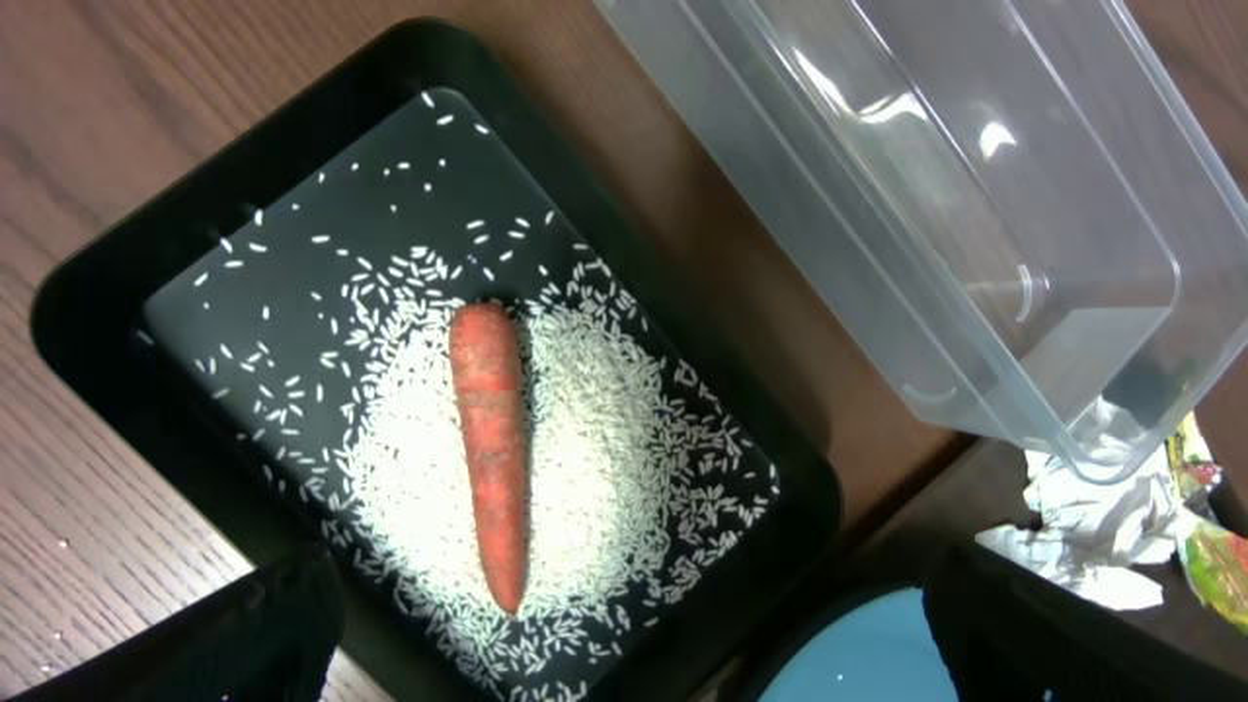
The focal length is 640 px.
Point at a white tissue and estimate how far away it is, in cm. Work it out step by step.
Position in the image: (1106, 533)
Edges: (981, 533), (1174, 527)
Size in pixels = √((1174 − 981)² + (533 − 527)²) = 193 px
Actual size ≈ 10.6 cm
Distance from the camera = focal length × actual size / size in pixels = 640 × 10.6 / 193 = 35.2 cm
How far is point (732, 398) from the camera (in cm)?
29.8
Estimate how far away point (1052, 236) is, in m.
0.326
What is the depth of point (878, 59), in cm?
32.3
